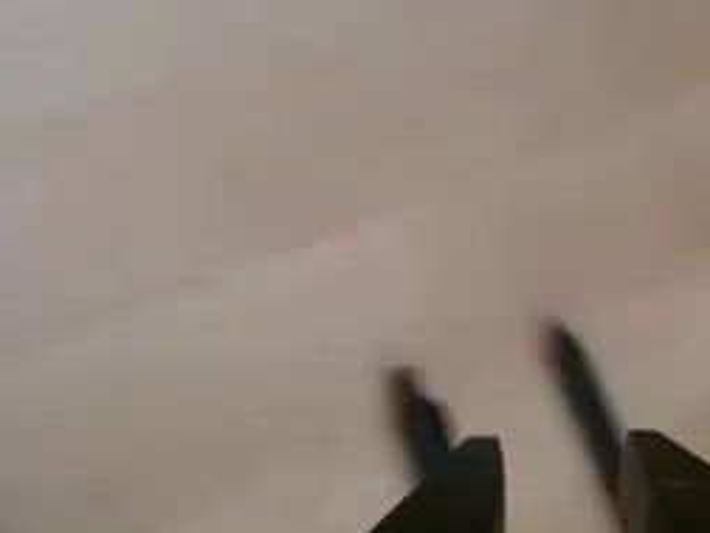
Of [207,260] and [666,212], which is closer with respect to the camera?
[207,260]

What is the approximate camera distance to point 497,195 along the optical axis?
0.850 feet

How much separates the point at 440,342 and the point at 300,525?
0.201 ft

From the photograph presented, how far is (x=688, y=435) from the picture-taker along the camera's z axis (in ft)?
0.945

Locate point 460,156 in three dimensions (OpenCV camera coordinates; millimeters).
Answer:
(30, -30, 255)

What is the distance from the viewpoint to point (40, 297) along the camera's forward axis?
0.679 ft

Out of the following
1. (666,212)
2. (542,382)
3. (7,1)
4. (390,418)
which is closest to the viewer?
(7,1)

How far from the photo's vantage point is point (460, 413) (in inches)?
9.88

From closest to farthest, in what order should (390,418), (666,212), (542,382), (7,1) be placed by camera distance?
(7,1)
(390,418)
(542,382)
(666,212)

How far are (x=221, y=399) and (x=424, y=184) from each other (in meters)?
0.079

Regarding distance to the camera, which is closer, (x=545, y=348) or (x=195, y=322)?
(x=195, y=322)

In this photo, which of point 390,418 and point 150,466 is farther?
point 390,418

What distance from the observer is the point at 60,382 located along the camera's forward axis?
20.8cm

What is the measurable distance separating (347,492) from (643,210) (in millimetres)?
130

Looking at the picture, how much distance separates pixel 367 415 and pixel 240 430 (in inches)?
1.35

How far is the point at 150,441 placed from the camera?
0.706ft

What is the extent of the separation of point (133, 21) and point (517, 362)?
5.29 inches

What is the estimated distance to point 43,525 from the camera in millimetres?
205

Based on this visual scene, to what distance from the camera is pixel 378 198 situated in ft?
0.798

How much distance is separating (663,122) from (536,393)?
9.9cm

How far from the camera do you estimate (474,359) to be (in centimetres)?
25.3

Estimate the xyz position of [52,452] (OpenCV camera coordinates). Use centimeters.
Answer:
(-6.6, 4.1, 20.6)

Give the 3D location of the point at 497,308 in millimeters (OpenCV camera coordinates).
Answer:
(41, 12, 258)
